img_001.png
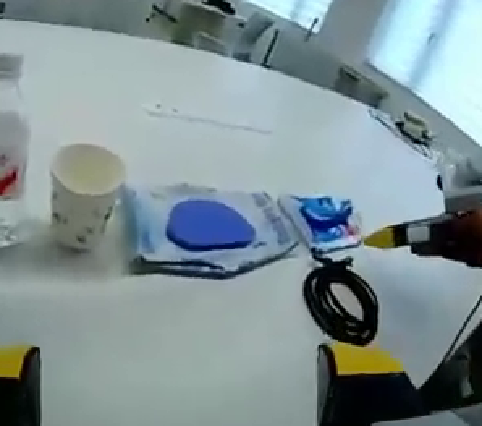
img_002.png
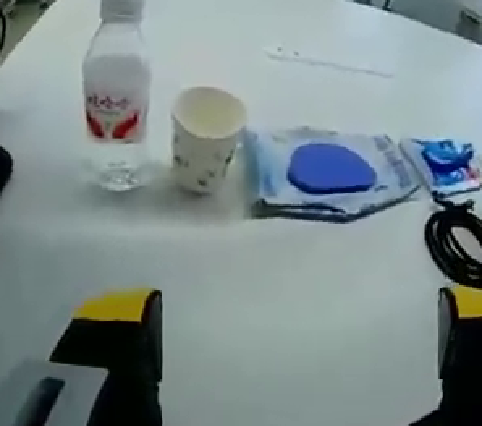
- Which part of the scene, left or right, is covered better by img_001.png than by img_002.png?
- right
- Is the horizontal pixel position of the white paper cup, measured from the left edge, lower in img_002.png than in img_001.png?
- no
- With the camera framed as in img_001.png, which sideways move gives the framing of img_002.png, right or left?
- left
